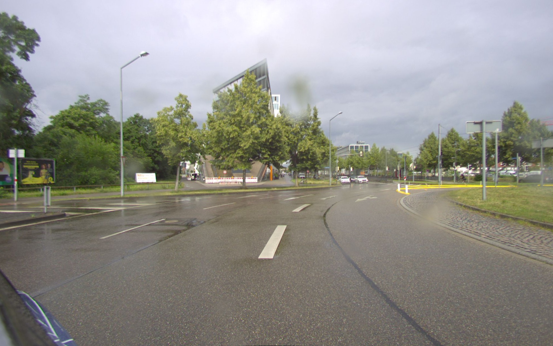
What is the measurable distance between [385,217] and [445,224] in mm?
1671

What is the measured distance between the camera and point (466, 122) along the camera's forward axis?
11.8 m

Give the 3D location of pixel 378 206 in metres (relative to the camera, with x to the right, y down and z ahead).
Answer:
(4.52, 1.41, 12.27)

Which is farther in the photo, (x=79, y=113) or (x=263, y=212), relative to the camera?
(x=79, y=113)

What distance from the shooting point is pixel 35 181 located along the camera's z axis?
3013 centimetres

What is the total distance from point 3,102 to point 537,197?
112ft

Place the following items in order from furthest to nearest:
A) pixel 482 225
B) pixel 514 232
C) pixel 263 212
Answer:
pixel 263 212 → pixel 482 225 → pixel 514 232

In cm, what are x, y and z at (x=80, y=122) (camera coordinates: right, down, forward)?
(-2930, -734, 4400)

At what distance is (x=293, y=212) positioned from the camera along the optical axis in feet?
35.9

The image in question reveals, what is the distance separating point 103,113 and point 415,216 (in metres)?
60.0

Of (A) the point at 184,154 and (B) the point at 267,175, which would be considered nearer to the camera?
(A) the point at 184,154

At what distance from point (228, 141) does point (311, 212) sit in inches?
904

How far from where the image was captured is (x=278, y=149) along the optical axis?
31.9 m

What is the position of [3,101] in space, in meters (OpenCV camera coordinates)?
(-20.95, -5.35, 22.41)

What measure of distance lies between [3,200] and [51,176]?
12.0m

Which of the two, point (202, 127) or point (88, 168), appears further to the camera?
point (88, 168)

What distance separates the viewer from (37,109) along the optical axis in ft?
92.1

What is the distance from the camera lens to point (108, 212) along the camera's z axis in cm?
1280

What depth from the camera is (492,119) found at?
11502mm

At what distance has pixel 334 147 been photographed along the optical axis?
65.6 meters

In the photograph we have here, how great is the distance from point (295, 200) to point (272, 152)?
55.4ft

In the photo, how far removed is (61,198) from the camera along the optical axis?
22.8 metres

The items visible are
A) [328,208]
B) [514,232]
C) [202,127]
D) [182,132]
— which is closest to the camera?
[514,232]
